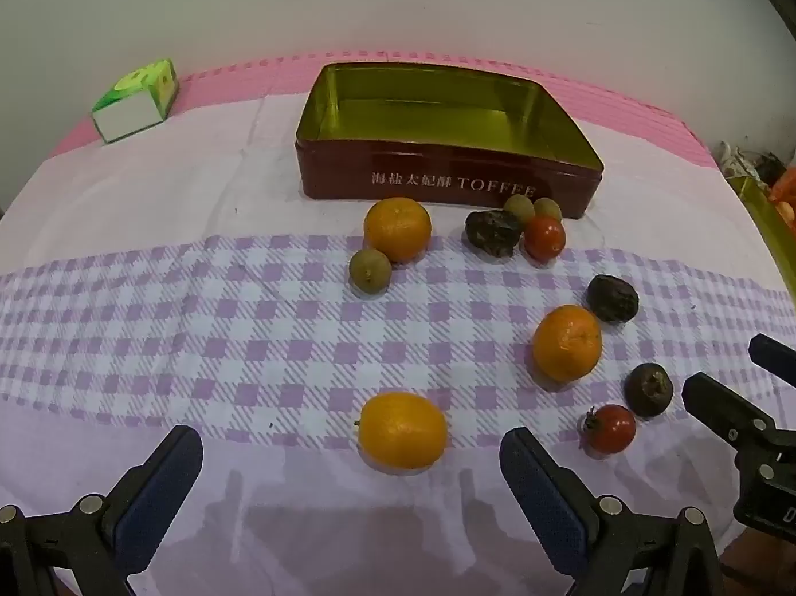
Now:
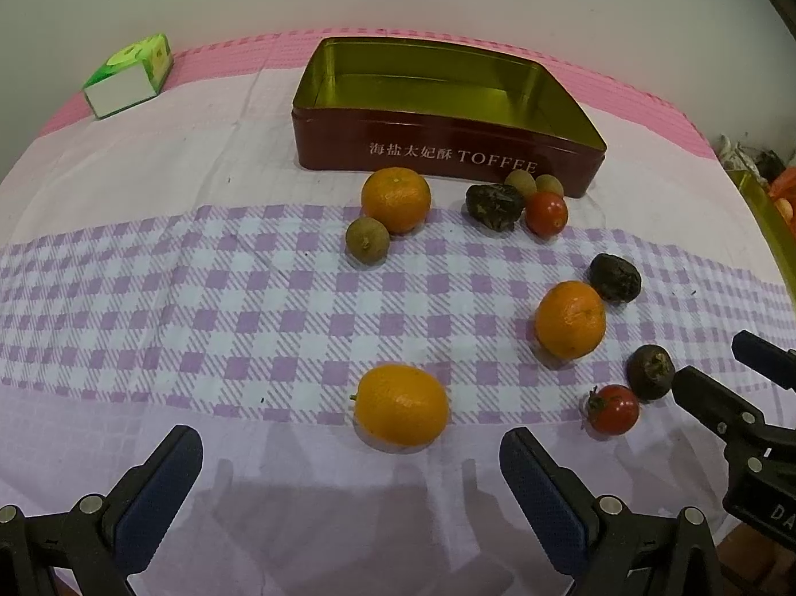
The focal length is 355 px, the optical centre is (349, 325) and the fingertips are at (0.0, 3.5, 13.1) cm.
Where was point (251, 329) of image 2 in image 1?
[259, 357]
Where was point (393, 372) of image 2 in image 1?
[395, 399]
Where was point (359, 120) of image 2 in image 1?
[361, 151]
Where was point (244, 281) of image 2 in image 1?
[253, 311]
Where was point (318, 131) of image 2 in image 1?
[322, 162]
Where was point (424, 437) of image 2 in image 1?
[425, 460]
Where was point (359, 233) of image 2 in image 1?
[362, 265]
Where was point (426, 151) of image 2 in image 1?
[427, 179]
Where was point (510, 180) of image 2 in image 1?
[508, 205]
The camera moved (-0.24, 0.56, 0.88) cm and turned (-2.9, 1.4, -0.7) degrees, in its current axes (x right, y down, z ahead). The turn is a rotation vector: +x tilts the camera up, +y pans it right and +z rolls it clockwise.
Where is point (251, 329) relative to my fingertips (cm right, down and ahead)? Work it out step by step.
Same point in image 1: (259, 357)
Lens distortion: small
Without the rotation = (259, 357) rotated by (2.9, -1.4, 0.7) degrees = (250, 338)
Shift in y = 338 − 329 = 9 px, too small to triangulate
Depth ≈ 18.3 cm
Right of the camera = (x − centre x) × depth / focal length = (251 − 349) × 18.3 / 355 = -5.1 cm
Down from the camera = (y − centre y) × depth / focal length = (329 − 325) × 18.3 / 355 = 0.2 cm
From the fingertips = (right, down, depth) − fingertips = (-5.1, 0.2, 18.3) − (0.0, 3.5, 13.1) = (-5.1, -3.3, 5.2) cm
Is that point where the fingertips would close? no
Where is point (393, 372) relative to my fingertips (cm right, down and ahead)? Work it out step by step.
Same point in image 1: (395, 399)
Lens distortion: small
Without the rotation = (395, 399) rotated by (2.9, -1.4, 0.7) degrees = (385, 381)
Shift in y = 381 − 372 = 9 px, too small to triangulate
Depth ≈ 14.4 cm
Right of the camera = (x − centre x) × depth / focal length = (393 − 349) × 14.4 / 355 = 1.8 cm
Down from the camera = (y − centre y) × depth / focal length = (372 − 325) × 14.4 / 355 = 1.9 cm
From the fingertips = (right, down, depth) − fingertips = (1.8, 1.9, 14.4) − (0.0, 3.5, 13.1) = (1.8, -1.6, 1.3) cm
Is that point where the fingertips would close? no
